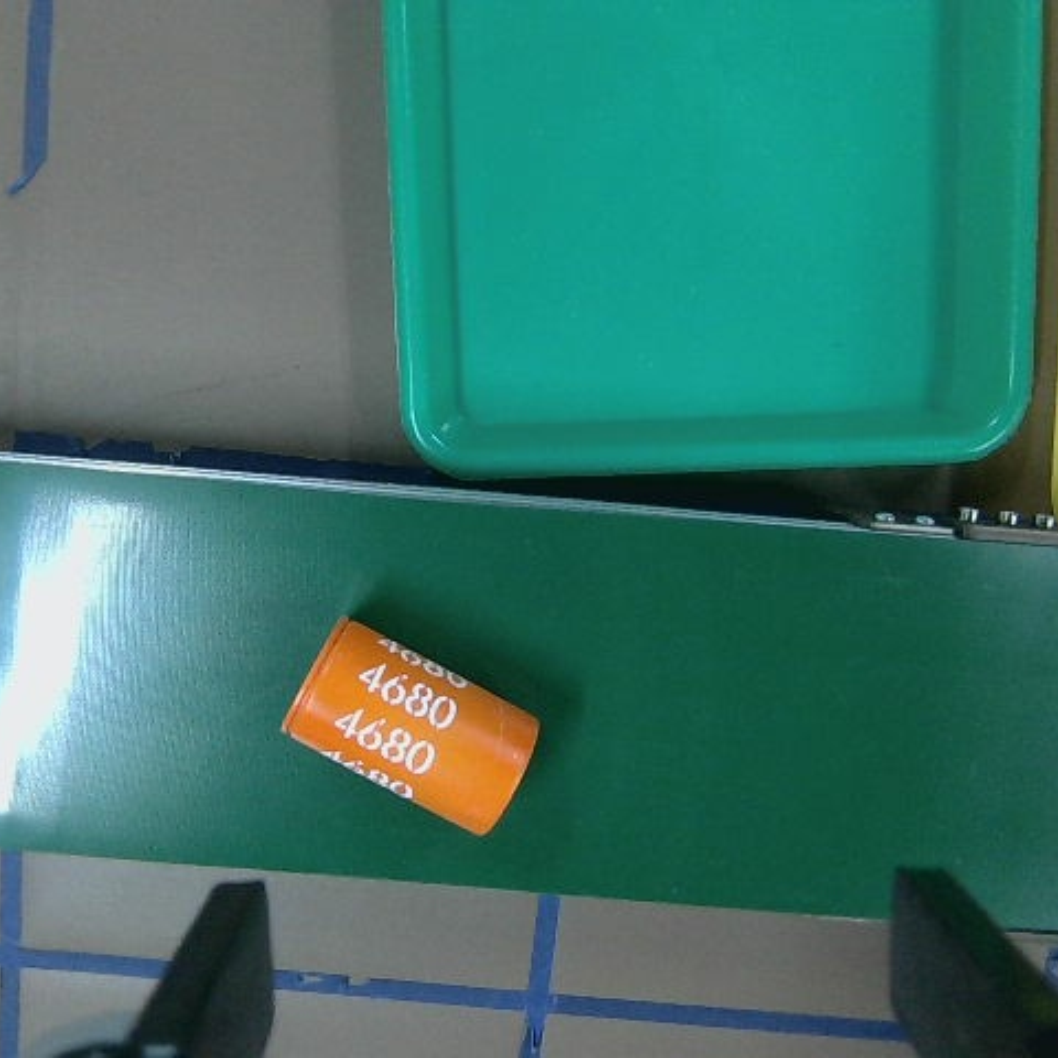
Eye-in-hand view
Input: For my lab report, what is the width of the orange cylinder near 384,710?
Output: It's about 4.7 cm across.
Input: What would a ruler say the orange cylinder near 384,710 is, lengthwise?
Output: I'd say 8.4 cm.
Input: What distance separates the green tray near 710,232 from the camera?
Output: About 42.1 cm.
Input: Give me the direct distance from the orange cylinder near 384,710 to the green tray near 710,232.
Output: Just about 23.3 cm.
